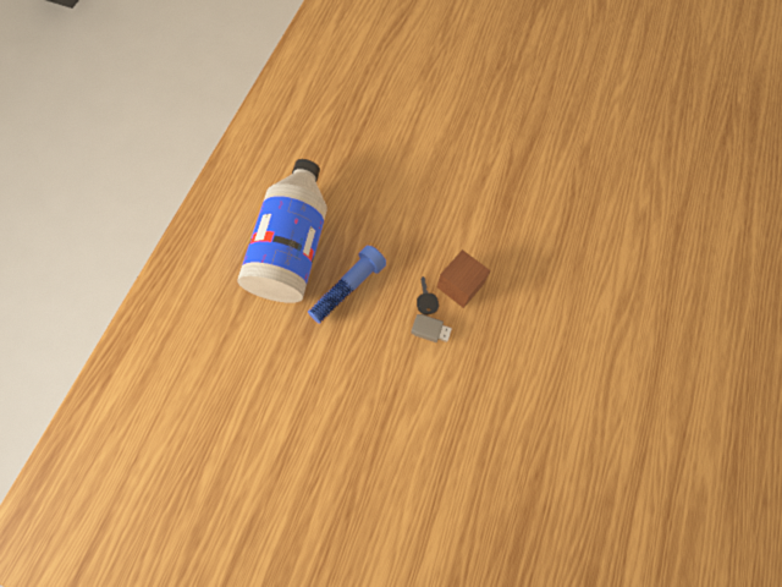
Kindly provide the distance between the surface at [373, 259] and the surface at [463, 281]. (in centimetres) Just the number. 10.0
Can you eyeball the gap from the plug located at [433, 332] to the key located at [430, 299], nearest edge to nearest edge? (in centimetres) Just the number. 0.4
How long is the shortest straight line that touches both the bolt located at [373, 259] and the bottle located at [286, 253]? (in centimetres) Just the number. 1.3
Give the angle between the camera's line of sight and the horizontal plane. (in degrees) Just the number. 69
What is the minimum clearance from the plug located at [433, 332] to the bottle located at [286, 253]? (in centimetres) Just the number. 12.0
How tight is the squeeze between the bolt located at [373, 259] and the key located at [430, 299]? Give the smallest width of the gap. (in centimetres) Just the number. 4.2
